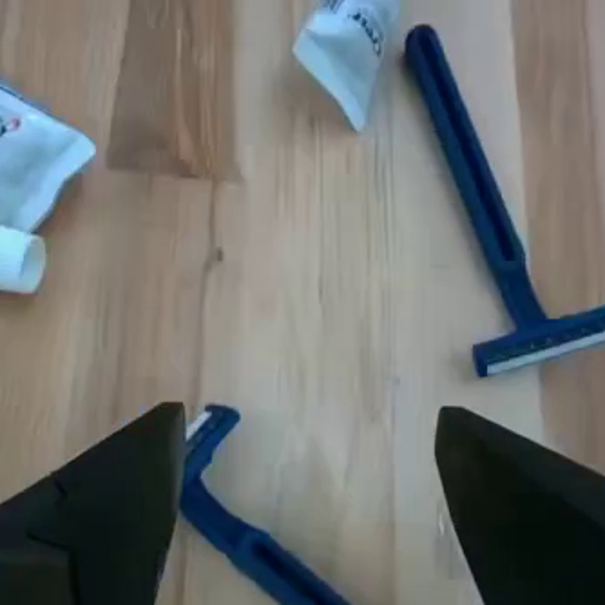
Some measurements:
distance from fingertips to the razor near (256, 533): 51 mm
